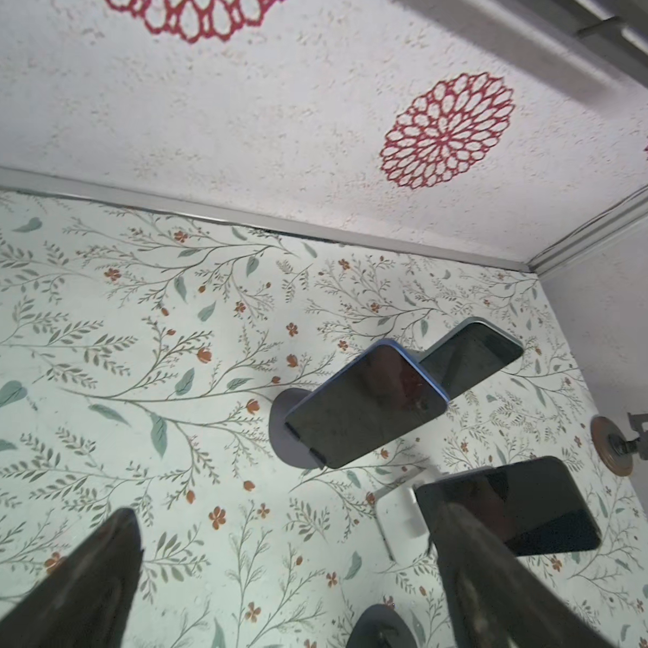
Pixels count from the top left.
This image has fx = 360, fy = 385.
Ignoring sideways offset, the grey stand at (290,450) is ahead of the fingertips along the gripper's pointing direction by 9in.
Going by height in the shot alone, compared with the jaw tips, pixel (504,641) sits lower.
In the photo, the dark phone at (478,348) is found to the right of the gripper.
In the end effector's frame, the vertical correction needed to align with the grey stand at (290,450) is 8in down.
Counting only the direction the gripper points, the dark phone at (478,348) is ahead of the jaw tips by 10in.
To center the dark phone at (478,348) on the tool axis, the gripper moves 8in right and 4in down.
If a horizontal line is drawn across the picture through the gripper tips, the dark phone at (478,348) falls above it.
